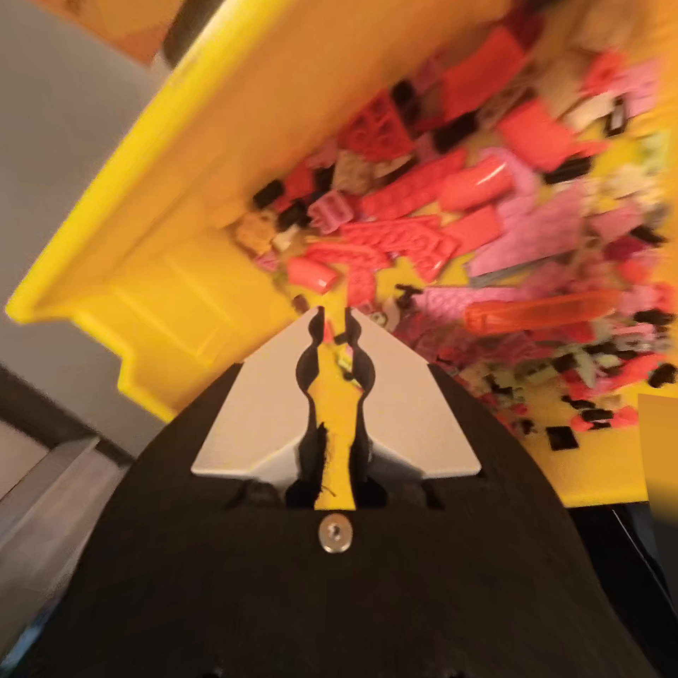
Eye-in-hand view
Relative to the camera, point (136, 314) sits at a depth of 10.6 cm.
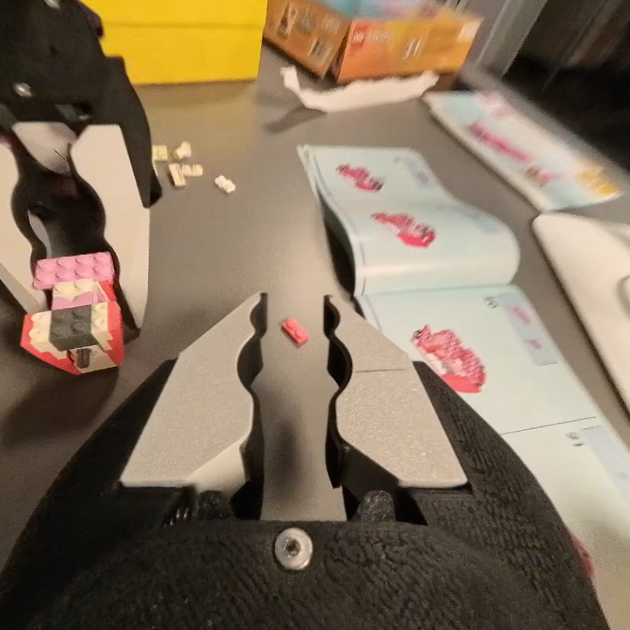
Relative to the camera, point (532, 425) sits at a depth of 18.6 cm.
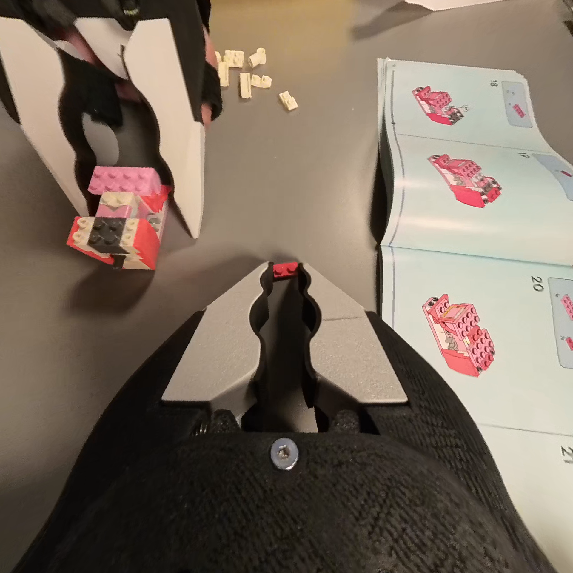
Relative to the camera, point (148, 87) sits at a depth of 11.9 cm.
